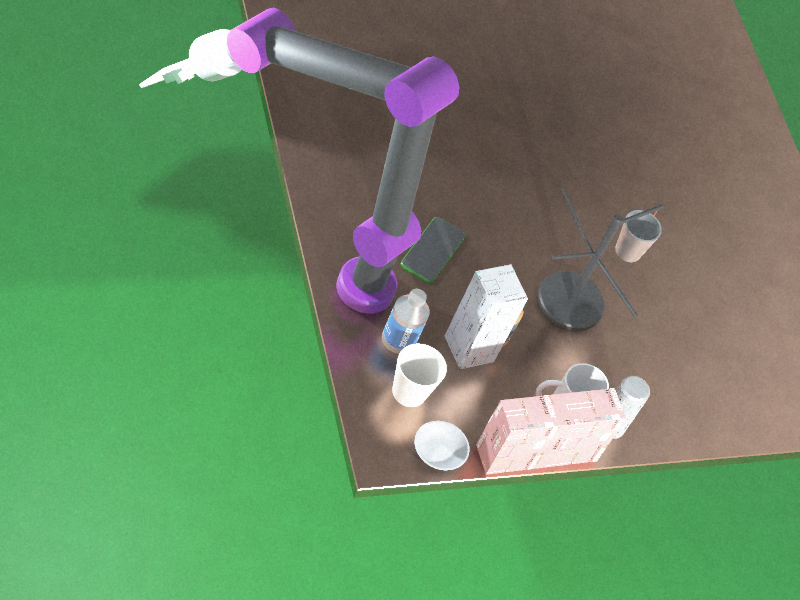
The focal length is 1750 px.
How far from the camera would you say the box at pixel (550, 430) is? Round it. -> Roughly 2.9 m
Give me the range from the camera to the bowl at pixel (442, 445). Round it. -> Roughly 3.0 m
what is distance of the cup at pixel (637, 236) to the camera
Round it. -> Roughly 3.1 m
What's the z-distance of the bottle at pixel (406, 321) from the camera? Round it. -> Roughly 3.0 m
Verify: pixel (433, 438) has smaller depth from the camera than pixel (59, 41). -> Yep
So how far away from us is pixel (69, 473) in this picture? Round it. -> Roughly 3.8 m
distance from camera to pixel (400, 361)? Round it. -> Roughly 3.0 m
What's the distance from my viewpoint to pixel (508, 414)? Round it. -> Roughly 2.9 m
